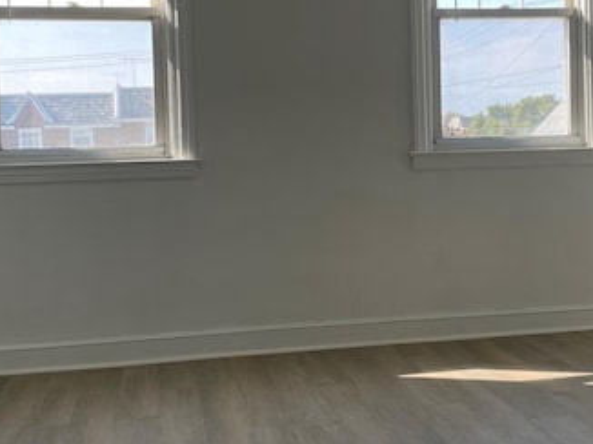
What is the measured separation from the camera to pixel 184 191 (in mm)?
3539

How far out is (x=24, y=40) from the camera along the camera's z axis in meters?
3.41

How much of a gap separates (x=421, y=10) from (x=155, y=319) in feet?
6.48

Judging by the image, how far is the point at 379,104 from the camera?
3631 mm

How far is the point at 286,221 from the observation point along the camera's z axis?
363cm

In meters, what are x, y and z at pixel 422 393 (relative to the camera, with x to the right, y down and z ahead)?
(0.50, 0.68, 3.01)

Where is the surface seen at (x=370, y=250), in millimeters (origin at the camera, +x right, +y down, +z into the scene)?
(367, 136, 3706)

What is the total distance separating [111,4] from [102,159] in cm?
72

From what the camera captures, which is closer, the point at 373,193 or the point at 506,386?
the point at 506,386

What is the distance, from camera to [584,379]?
3.12 m

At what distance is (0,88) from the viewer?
342 centimetres

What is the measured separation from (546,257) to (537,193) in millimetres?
336

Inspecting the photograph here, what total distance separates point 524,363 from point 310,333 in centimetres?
101

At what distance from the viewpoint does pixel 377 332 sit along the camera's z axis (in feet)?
12.3

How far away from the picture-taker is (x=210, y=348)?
3.61m

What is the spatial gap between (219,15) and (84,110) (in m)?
0.77

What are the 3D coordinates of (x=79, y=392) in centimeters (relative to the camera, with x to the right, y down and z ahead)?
(-90, 70, 319)

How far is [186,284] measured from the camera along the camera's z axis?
11.8 ft

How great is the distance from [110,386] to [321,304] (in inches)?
41.4
